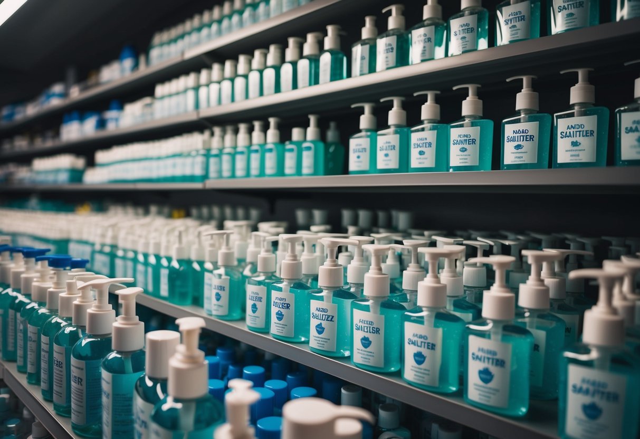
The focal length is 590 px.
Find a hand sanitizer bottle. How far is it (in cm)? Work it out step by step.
Position in the image: (497, 349)
Edges: (496, 255), (499, 413)
Span in pixels = √((499 − 496)² + (413 − 255)²) = 158 px
True span ≈ 16.1 cm
Depth = focal length × true span ÷ span in pixels = 590 × 16.1 ÷ 158 = 60.1 cm
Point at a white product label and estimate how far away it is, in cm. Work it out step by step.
Position in the image: (488, 371)
Edges: (486, 339), (492, 406)
Span in pixels = √((492 − 486)² + (406 − 339)²) = 67 px
True span ≈ 6.9 cm
Depth = focal length × true span ÷ span in pixels = 590 × 6.9 ÷ 67 = 60.8 cm
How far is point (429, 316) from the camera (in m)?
0.655
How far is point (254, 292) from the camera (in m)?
0.857
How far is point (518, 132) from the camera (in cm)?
68.3
